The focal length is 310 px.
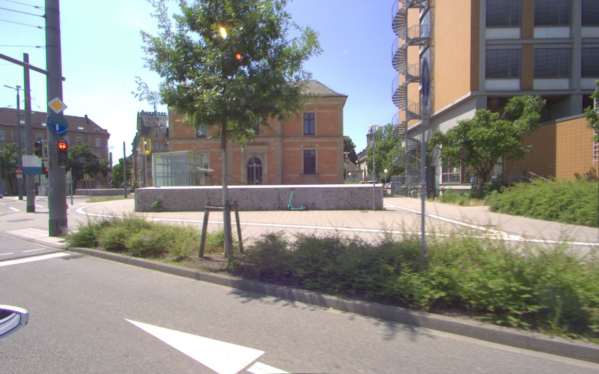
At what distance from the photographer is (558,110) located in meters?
23.3

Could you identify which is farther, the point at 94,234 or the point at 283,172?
the point at 283,172

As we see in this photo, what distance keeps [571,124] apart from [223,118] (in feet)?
73.5

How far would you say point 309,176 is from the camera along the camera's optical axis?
1368 inches

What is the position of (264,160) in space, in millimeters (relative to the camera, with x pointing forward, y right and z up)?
(34053, -3908, 3486)

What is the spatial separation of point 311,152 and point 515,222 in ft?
82.6

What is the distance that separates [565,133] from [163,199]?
988 inches

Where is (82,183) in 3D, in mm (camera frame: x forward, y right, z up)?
(79783, -56691, 2349)

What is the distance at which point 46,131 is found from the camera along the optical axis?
2933 inches

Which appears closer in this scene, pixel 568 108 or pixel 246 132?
pixel 246 132

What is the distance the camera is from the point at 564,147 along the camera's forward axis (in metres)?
19.3

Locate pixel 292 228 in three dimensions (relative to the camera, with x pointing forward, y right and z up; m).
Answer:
(10.20, -0.24, -1.16)

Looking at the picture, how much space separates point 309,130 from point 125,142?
84.1ft

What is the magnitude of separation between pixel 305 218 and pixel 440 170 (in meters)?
20.3

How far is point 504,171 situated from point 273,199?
52.7 feet

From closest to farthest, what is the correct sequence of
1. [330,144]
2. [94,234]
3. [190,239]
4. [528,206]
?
[190,239] → [94,234] → [528,206] → [330,144]

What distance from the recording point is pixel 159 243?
6.94 m

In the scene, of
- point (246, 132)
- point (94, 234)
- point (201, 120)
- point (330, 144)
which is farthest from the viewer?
point (330, 144)

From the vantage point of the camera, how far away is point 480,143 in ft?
61.9

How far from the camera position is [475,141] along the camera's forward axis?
19897mm

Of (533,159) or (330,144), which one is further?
(330,144)

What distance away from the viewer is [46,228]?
12242mm

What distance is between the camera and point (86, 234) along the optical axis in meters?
8.36
